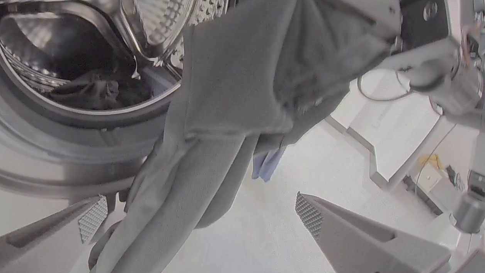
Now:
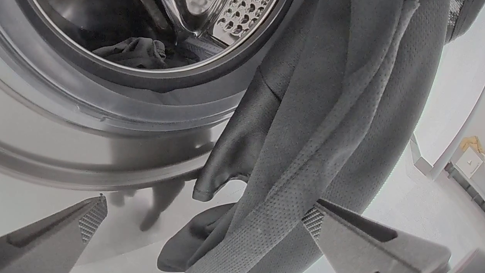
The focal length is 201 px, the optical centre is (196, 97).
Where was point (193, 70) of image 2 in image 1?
[135, 111]
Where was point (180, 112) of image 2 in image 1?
[116, 150]
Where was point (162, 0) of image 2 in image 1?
[122, 35]
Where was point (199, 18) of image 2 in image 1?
[157, 47]
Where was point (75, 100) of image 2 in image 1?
[46, 149]
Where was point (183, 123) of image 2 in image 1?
[119, 157]
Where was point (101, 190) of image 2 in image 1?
[64, 198]
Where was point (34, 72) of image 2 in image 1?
[21, 136]
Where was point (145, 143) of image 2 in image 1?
[94, 168]
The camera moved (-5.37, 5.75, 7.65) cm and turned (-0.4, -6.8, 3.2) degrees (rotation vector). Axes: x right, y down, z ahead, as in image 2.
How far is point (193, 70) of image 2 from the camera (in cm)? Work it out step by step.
Same point in image 1: (135, 111)
Lens distortion: small
With the camera's turn undone = (135, 111) rotated by (0.4, 6.8, -3.2) degrees = (161, 112)
Parallax in y = 112 - 70 = 42 px
Pixels from centre = 112 - 97 = 15 px
Depth = (focal length · move down - pixels from centre · move ahead) / parallax = (201 · 5.75 - 15 · 7.65) / 42 = (1155.75 - 114.75) / 42 = 1041 / 42 = 24.8 cm
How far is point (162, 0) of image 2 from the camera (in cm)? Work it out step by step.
Same point in image 1: (122, 35)
Lens distortion: too large to triangulate
Depth by eye ≈ 38.4 cm
